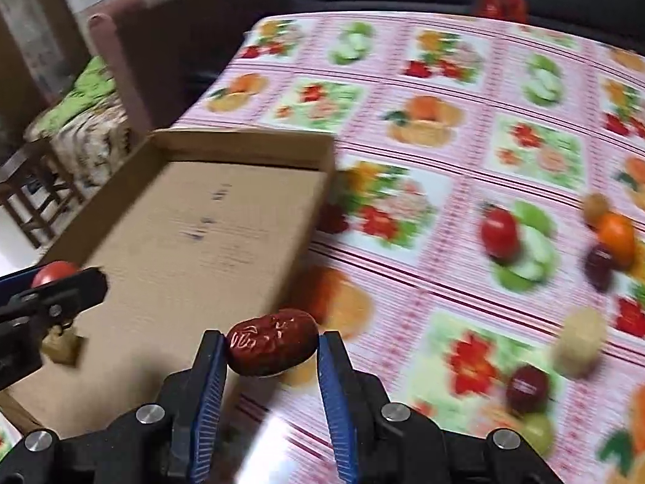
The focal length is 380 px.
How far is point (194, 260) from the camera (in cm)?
28.6
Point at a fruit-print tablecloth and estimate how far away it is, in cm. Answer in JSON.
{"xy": [444, 129], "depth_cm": 32.5}
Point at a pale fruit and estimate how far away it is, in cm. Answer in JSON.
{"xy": [581, 342], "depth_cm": 14.3}
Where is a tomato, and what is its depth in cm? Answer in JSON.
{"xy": [500, 232], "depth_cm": 21.3}
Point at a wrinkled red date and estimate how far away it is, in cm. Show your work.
Position in the image: (271, 350)
Edges: (264, 315), (281, 373)
Apparent size = sqrt((281 - 264)**2 + (373 - 315)**2) = 60 px
Real size ~ 2.0 cm
Distance = focal length * real size / apparent size = 380 * 2.0 / 60 = 12.7 cm
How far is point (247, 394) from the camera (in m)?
0.209
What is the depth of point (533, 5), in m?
0.827
